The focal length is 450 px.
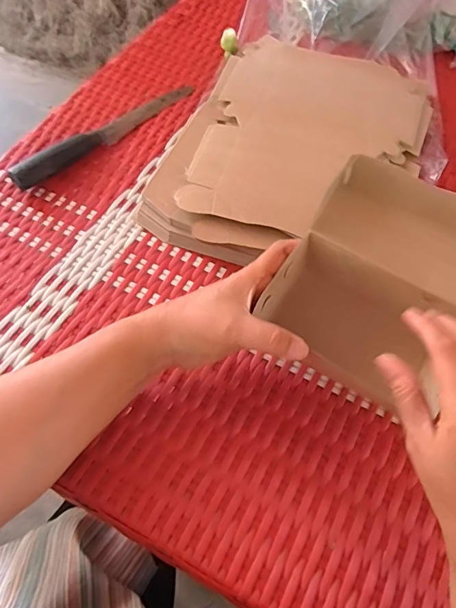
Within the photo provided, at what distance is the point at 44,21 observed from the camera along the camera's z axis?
1.621 meters

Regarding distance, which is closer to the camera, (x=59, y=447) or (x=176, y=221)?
(x=59, y=447)

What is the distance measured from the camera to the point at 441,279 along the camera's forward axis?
34.0cm

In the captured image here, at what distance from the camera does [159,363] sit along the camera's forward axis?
1.115 feet

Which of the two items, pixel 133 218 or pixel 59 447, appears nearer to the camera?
pixel 59 447

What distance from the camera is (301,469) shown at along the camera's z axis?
35.0cm

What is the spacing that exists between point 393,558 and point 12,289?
1.253 feet

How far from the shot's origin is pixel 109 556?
19.32 inches

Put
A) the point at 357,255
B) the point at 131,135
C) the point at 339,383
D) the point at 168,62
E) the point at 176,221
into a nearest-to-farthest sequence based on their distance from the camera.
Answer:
the point at 357,255 < the point at 339,383 < the point at 176,221 < the point at 131,135 < the point at 168,62

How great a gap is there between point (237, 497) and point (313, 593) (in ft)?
0.260

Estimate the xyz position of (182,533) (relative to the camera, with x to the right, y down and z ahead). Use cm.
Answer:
(-3.2, 16.3, 32.2)

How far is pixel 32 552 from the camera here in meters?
0.493

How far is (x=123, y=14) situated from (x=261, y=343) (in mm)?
1571

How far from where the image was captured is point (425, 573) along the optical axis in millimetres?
319

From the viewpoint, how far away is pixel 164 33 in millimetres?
631

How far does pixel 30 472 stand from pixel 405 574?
26.7 centimetres

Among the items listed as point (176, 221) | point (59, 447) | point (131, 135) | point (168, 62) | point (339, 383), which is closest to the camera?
point (59, 447)

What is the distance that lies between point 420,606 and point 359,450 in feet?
0.349

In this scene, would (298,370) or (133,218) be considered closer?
(298,370)

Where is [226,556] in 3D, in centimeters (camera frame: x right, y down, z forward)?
(-0.1, 17.6, 31.6)

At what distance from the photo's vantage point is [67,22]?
159.6 cm

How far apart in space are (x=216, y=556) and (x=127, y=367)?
146mm

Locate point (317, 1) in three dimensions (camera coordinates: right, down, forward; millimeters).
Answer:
(116, -392, 587)
